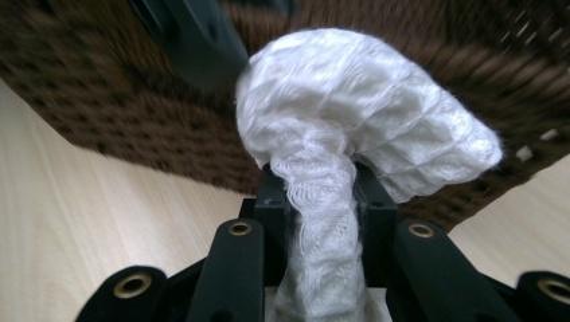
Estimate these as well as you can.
> Please report the distance between the lens and pixel <549, 177>.
About 205 mm
> What's the depth of pixel <190, 196> in this frame?
About 186 mm
> Which is closer: pixel <86, 173>, pixel <453, 195>?
Pixel <453, 195>
> What is the distance between the camera and pixel <62, 302>?
About 152 mm
> What depth would a depth sensor at the camera report for pixel <54, 62>?
About 130 mm
> From where this photo was taken, how far away is pixel <291, 176>?
About 79 mm
